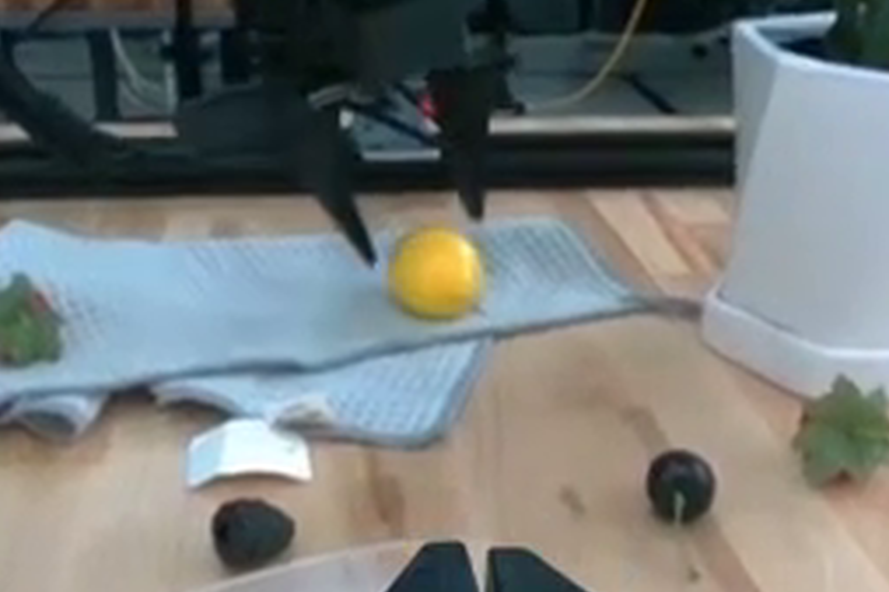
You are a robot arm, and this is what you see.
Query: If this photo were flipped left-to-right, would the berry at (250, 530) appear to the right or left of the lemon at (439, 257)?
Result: right
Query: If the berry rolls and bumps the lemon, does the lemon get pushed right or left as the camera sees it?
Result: right
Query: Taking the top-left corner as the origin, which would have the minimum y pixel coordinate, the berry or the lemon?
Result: the lemon
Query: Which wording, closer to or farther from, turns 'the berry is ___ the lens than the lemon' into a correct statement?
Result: closer to
